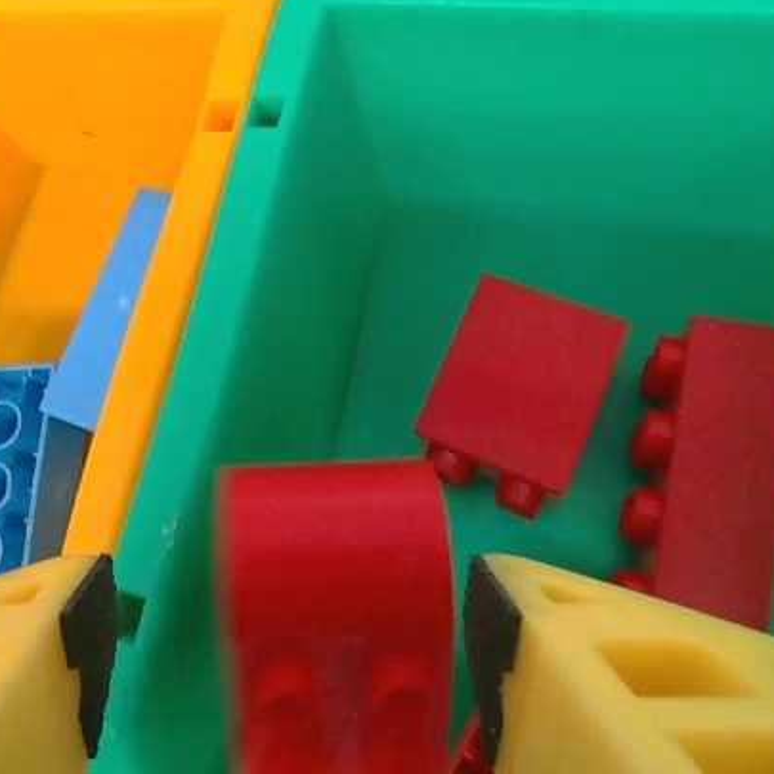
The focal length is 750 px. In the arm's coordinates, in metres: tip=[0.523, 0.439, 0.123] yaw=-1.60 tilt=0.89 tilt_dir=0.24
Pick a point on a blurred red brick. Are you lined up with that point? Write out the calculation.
Blurred red brick: at (339, 593)
Where the gripper would land if lowered straight down: (291, 590)
Gap right in the picture ≈ 0.007 m
Gap up in the picture ≈ -0.001 m
Picture right, in the arm's axes = (cos(yaw), sin(yaw)) = (cos(-1.60), sin(-1.60)) = (-0.029, -1.000)
Picture up, in the arm's axes = (-sin(yaw), cos(yaw)) = (1.000, -0.029)
Move = gap right × picture right + gap up × picture up = 0.007 × (-0.029, -1.000) + (-0.001) × (1.000, -0.029) = (-0.001, -0.007) m
Target = tip + move = (0.523, 0.439) + (-0.001, -0.007) = (0.522, 0.432) m
Length of the move = √((-0.001)² + (-0.007)²) = 0.007 m
Lined up (within 0.02 m)? 0.007 < 0.02, so yes
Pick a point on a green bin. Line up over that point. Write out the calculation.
Green bin: at (530, 106)
Where the gripper would land if lowered straight down: (291, 590)
Gap right in the picture ≈ 0.038 m
Gap up in the picture ≈ 0.094 m
Picture right, in the arm's axes = (cos(yaw), sin(yaw)) = (cos(-1.60), sin(-1.60)) = (-0.029, -1.000)
Picture up, in the arm's axes = (-sin(yaw), cos(yaw)) = (1.000, -0.029)
Move = gap right × picture right + gap up × picture up = 0.038 × (-0.029, -1.000) + 0.094 × (1.000, -0.029) = (0.093, -0.041) m
Target = tip + move = (0.523, 0.439) + (0.093, -0.041) = (0.616, 0.398) m
Length of the move = √(0.093² + (-0.041)²) = 0.102 m
Lined up already (within 0.02 m)? 0.102 ≥ 0.02, so no
